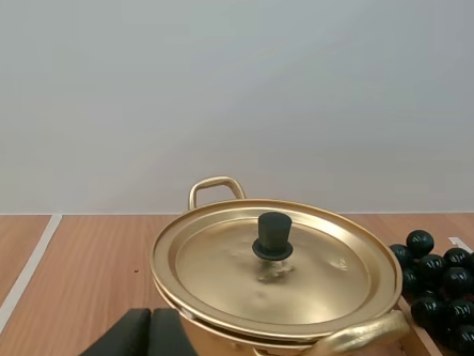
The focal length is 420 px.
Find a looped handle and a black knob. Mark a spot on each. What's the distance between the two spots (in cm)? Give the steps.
Looped handle: at (217, 181), depth: about 36.8 cm
Black knob: at (271, 246), depth: about 28.1 cm
Offset in the image plane: about 6.2 cm
Depth offset = 36.8 - 28.1 = 8.7 cm
Straight-line distance = sqrt(offset in the image plane^2 + depth offset^2) = sqrt(6.2^2 + 8.7^2) = 10.7 cm
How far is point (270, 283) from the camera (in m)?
0.26
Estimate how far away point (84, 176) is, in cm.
47.6
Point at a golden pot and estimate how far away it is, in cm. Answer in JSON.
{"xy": [281, 288], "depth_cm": 25.8}
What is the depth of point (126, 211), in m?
0.50
